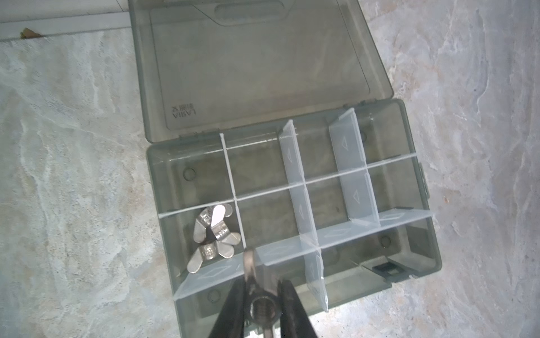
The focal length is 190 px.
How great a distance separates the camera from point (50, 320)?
0.206m

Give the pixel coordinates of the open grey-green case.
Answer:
(156, 181)

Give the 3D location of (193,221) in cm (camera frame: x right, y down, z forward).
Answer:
(-8.2, 4.6, 22.8)

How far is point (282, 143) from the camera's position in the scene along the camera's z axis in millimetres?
236

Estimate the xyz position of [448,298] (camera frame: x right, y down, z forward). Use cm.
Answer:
(27.8, 16.2, 27.7)

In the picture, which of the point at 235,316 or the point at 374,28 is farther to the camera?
the point at 374,28

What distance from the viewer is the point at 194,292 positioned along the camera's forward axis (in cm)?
17.1

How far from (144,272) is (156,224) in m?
0.053

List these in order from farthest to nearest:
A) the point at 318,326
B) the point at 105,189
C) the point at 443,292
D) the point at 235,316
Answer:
the point at 443,292
the point at 318,326
the point at 105,189
the point at 235,316

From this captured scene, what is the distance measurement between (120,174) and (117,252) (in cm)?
8.5

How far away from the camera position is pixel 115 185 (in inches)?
8.82

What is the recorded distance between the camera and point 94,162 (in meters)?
0.223

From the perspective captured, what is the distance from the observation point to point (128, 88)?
234 millimetres

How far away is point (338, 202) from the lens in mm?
257

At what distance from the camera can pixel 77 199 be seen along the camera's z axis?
0.714 ft

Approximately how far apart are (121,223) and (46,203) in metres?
0.084

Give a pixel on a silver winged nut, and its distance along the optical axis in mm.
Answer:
[263, 310], 81 mm

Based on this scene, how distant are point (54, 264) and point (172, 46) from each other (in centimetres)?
27.7

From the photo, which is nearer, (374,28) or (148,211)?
(148,211)
